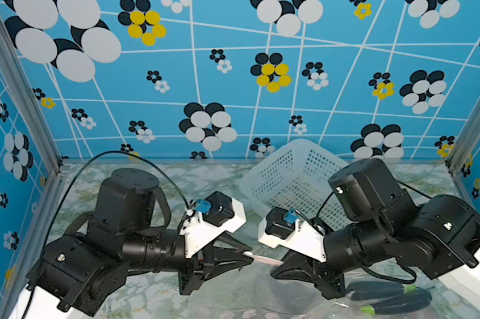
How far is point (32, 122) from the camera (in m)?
1.123
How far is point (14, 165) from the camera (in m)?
1.066
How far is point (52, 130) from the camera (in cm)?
118.1
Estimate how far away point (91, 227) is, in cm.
48.9
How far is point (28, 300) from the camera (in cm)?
42.9
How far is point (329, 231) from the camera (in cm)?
60.6
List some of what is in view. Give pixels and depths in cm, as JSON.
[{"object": "dark purple eggplant", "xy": [407, 304], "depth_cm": 91.4}]
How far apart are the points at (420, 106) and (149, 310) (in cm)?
87.4
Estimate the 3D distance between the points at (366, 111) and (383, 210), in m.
0.724
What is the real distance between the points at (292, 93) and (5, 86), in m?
0.718
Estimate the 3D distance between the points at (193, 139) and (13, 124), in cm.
47.1
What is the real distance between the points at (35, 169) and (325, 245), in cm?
94.7
